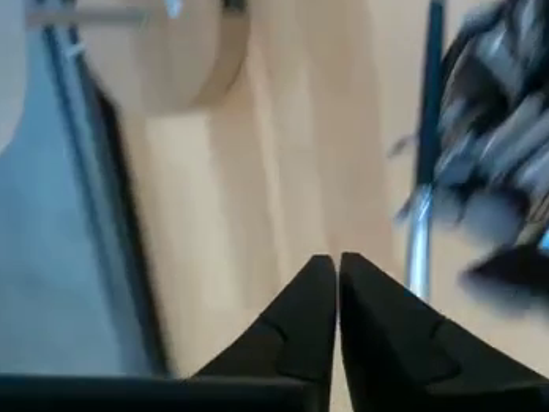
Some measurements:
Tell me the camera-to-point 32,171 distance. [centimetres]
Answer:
208.5
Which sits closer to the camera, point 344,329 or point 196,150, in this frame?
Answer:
point 344,329
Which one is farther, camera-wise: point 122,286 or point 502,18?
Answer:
point 122,286
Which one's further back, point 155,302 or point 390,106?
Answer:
point 155,302
